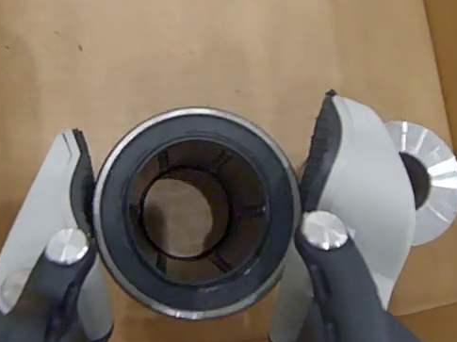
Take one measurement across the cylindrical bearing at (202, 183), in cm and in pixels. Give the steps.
True size: about 5.0 cm
Edges: (162, 313), (224, 112)
Size in pixels = sqrt((224 - 162)^2 + (313 - 112)^2) = 210 px
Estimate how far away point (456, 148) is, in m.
0.187
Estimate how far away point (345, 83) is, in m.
0.191
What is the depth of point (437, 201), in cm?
13.4
